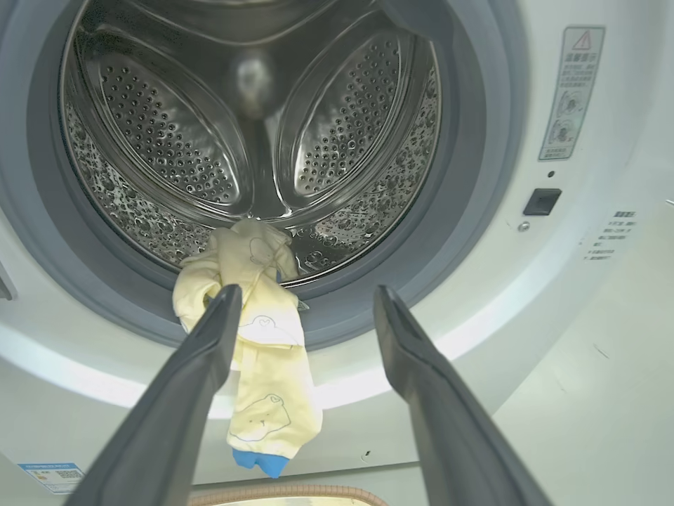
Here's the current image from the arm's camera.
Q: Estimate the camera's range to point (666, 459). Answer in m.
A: 0.644 meters.
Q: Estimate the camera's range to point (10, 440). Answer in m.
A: 0.321 meters.
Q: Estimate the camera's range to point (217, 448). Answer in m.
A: 0.391 meters.
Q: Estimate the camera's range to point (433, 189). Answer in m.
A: 0.288 meters.
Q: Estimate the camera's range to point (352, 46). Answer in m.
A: 0.499 meters.
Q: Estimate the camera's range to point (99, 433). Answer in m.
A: 0.335 meters.
